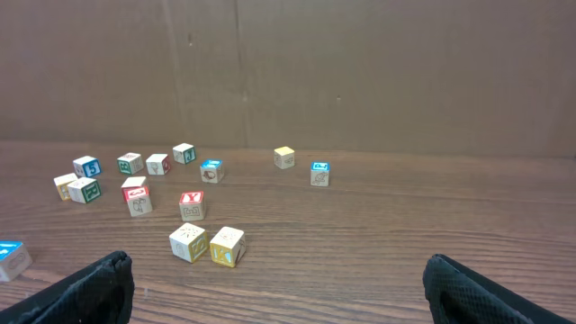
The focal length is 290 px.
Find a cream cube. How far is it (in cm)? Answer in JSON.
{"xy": [189, 238], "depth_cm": 33.5}
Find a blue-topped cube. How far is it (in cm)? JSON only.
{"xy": [14, 256], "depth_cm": 32.6}
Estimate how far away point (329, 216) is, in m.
0.417
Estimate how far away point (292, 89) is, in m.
0.585
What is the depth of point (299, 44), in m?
0.545
